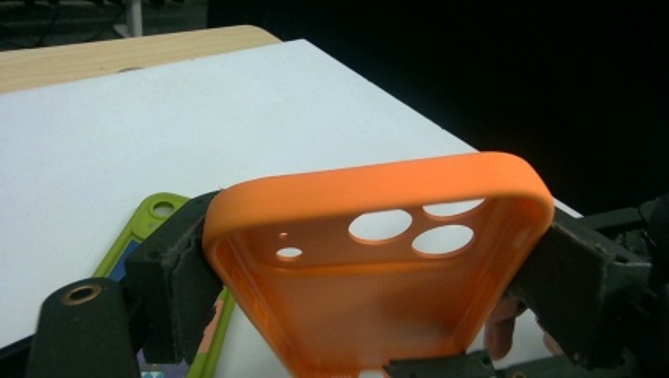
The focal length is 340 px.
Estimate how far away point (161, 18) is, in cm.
183.3
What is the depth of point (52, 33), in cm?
143.2
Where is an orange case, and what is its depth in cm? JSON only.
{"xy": [355, 296], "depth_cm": 9.8}
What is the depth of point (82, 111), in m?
0.275
